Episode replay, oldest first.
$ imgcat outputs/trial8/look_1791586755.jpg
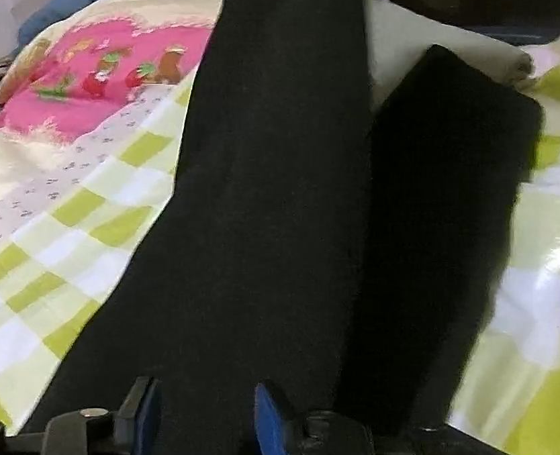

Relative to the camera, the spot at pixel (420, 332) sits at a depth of 9.4 inches.
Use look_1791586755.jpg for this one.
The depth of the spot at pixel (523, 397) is 8.0 inches.
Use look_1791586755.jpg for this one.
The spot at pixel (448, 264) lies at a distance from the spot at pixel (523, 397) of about 3.4 inches.
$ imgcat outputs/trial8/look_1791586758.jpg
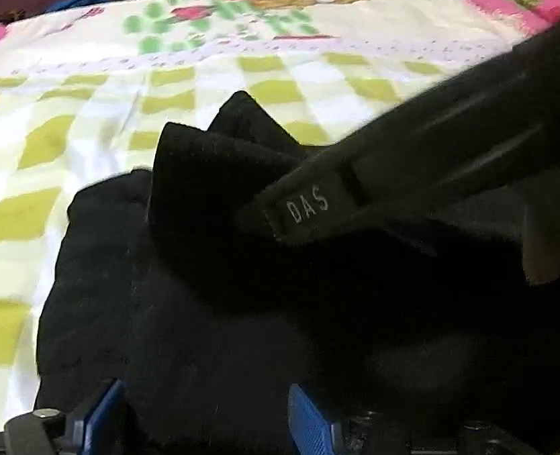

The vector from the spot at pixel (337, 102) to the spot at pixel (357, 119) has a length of 1.8 inches.
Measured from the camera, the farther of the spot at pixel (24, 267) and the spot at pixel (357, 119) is the spot at pixel (357, 119).
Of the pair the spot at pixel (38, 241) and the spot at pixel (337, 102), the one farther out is the spot at pixel (337, 102).
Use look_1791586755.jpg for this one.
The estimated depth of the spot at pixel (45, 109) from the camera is 30.6 inches.
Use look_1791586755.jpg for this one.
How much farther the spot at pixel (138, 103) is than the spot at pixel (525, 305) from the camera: 17.4 inches.
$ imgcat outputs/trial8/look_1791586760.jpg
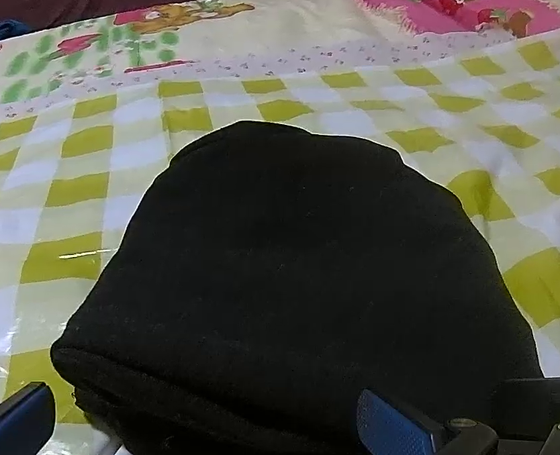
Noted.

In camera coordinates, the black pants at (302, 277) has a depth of 8.8 inches.
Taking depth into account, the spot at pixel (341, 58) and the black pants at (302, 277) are 21.4 inches apart.
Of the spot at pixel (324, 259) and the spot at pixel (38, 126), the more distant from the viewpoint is the spot at pixel (38, 126).
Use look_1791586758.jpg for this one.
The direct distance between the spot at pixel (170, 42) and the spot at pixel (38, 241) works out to 20.8 inches.
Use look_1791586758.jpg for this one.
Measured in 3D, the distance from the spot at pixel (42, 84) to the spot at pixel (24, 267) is 13.8 inches.
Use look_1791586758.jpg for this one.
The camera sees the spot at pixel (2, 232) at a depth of 11.2 inches.
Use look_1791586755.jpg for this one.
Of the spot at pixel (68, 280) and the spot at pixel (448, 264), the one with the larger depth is the spot at pixel (68, 280).
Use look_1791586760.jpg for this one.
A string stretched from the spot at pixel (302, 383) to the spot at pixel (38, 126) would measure 19.7 inches.
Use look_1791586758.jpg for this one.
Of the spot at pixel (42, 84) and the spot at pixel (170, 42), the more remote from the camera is the spot at pixel (170, 42).
